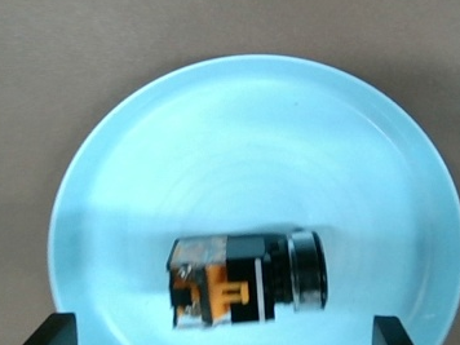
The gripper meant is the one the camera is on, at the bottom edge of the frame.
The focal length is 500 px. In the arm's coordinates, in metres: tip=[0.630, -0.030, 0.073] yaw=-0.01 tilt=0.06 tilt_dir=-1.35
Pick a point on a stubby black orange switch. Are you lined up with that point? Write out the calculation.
Stubby black orange switch: at (246, 283)
Going straight down, the gripper lands at: (229, 288)
Offset right in the image ≈ 0.007 m
Offset up in the image ≈ 0.002 m
Image right, in the arm's axes = (cos(yaw), sin(yaw)) = (cos(-0.01), sin(-0.01)) = (1.000, -0.010)
Image up, in the arm's axes = (-sin(yaw), cos(yaw)) = (0.010, 1.000)
Move = offset right * image right + offset up * image up = 0.007 * (1.000, -0.010) + 0.002 * (0.010, 1.000) = (0.007, 0.002) m
Goal = tip + move = (0.630, -0.030) + (0.007, 0.002) = (0.637, -0.028) m
Length of the move = sqrt(0.007^2 + 0.002^2) = 0.007 m
Lined up (within 0.02 m)? 0.007 < 0.02, so yes
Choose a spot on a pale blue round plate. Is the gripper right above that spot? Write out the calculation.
Pale blue round plate: at (123, 188)
Going straight down, the gripper lands at: (229, 288)
Offset right in the image ≈ -0.048 m
Offset up in the image ≈ 0.038 m
Image right, in the arm's axes = (cos(yaw), sin(yaw)) = (cos(-0.01), sin(-0.01)) = (1.000, -0.010)
Image up, in the arm's axes = (-sin(yaw), cos(yaw)) = (0.010, 1.000)
Move = offset right * image right + offset up * image up = -0.048 * (1.000, -0.010) + 0.038 * (0.010, 1.000) = (-0.048, 0.038) m
Goal = tip + move = (0.630, -0.030) + (-0.048, 0.038) = (0.582, 0.008) m
Length of the move = sqrt((-0.048)^2 + 0.038^2) = 0.061 m
Lined up (within 0.02 m)? 0.061 >= 0.02, so no
